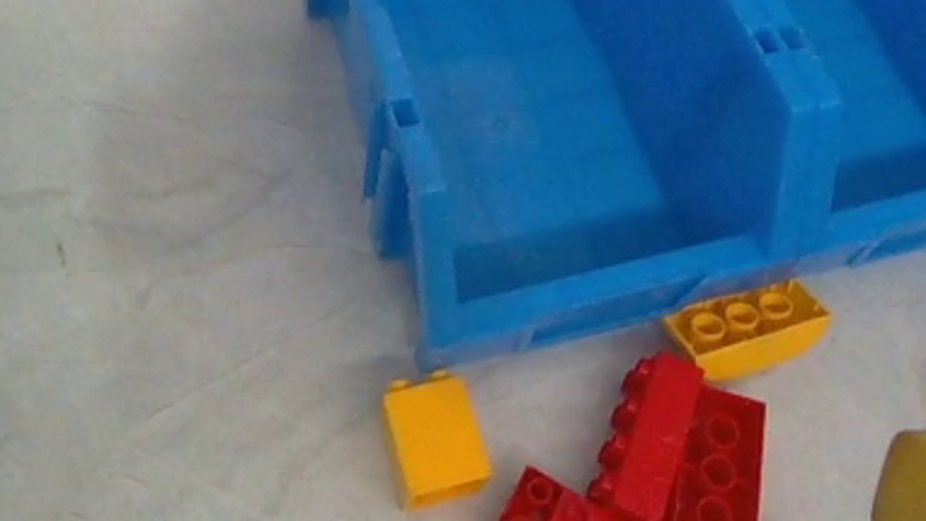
(1) open gripper how much for the yellow brick at pixel column 432, row 425? Use mm.
Solution: 33 mm
